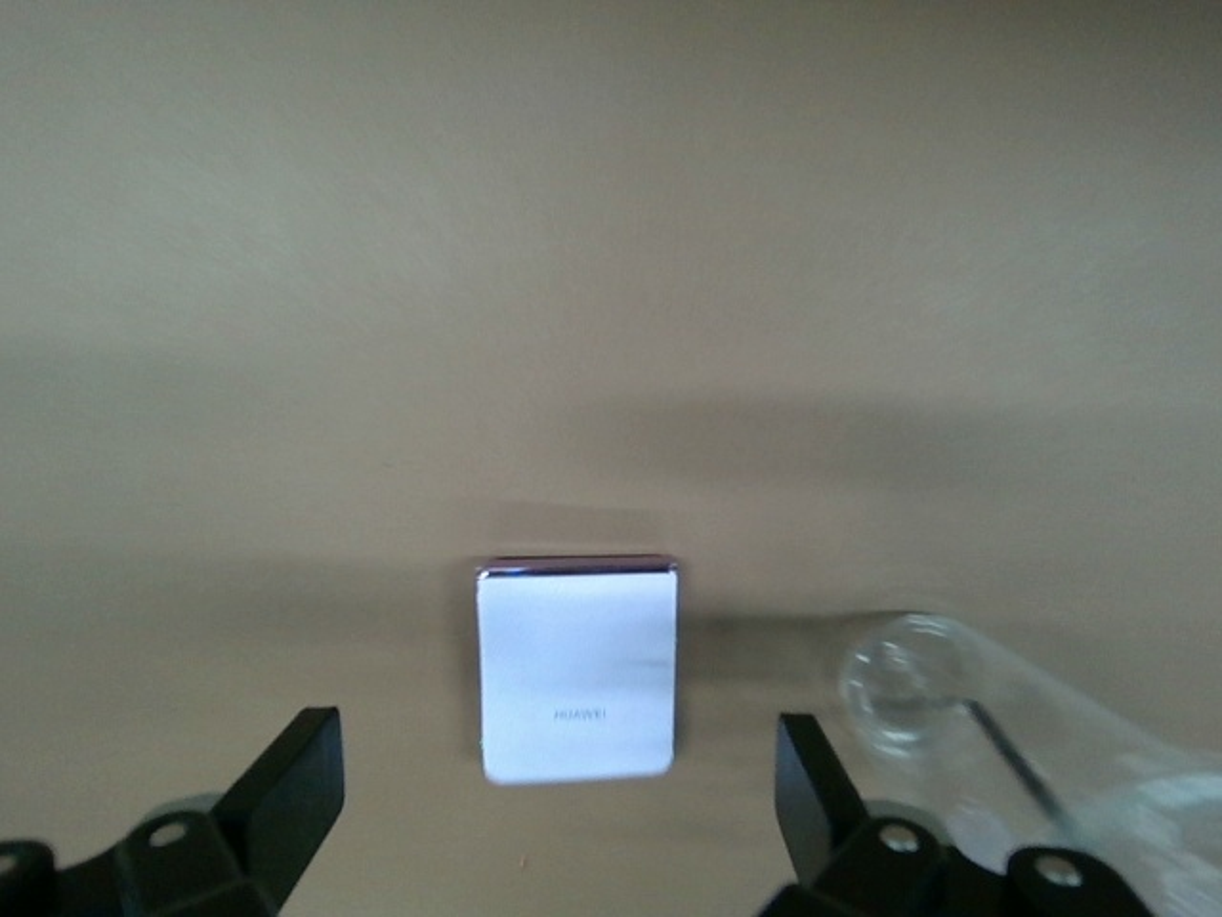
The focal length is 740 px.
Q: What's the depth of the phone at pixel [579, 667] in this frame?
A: 28.2 centimeters
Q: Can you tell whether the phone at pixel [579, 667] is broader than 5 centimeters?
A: yes
